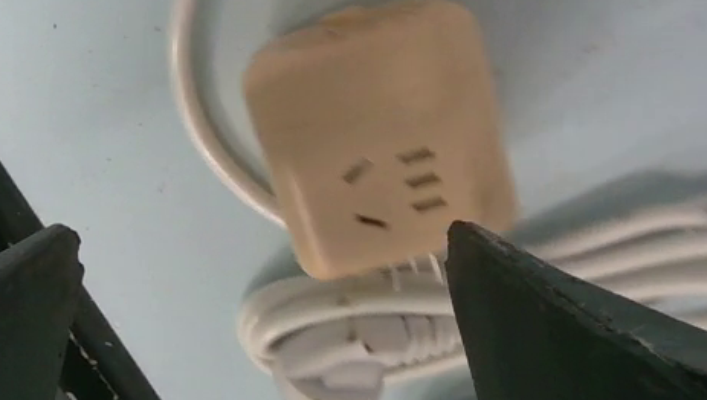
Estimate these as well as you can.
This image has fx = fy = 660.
**Question:** How far from the camera would you say pixel x=480, y=214 is in mm?
**Answer:** 166 millimetres

**Question:** Depth to pixel x=651, y=67, please. (in mm)
**Answer:** 211 millimetres

**Question:** Let me know the depth of pixel x=86, y=133. (in mm)
**Answer:** 207 millimetres

